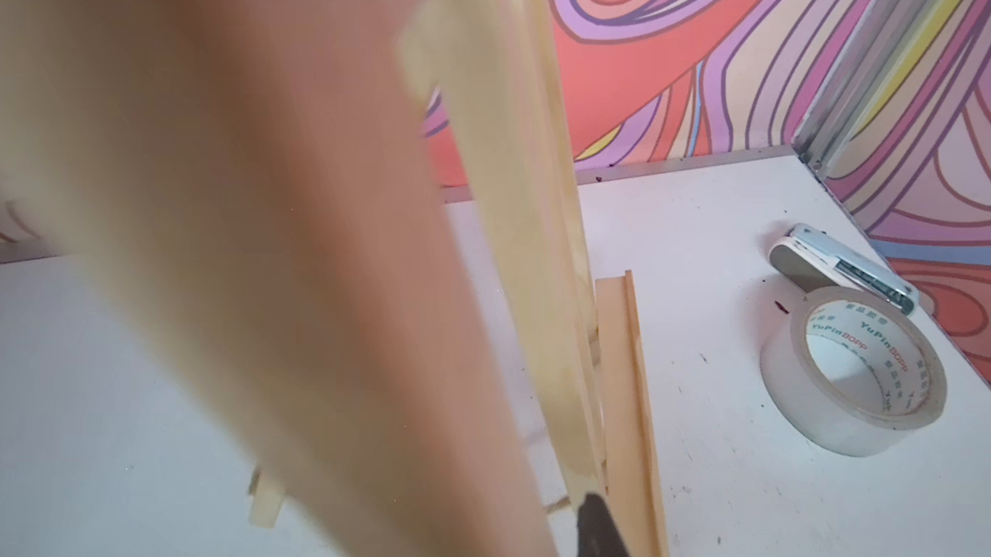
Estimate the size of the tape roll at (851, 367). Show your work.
Actual size: about 10.9 cm
Edges: (785, 416), (915, 326)
Apparent size = sqrt((915 - 785)^2 + (416 - 326)^2) = 158 px
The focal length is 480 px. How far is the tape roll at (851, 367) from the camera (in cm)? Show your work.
Distance from the camera = focal length * actual size / apparent size = 480 * 10.9 / 158 = 33.1 cm
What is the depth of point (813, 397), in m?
0.308
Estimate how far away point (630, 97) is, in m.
0.456
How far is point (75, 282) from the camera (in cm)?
35.9
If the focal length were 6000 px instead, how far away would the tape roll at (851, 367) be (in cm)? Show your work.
Distance from the camera = focal length * actual size / apparent size = 6000 * 10.9 / 158 = 413.9 cm
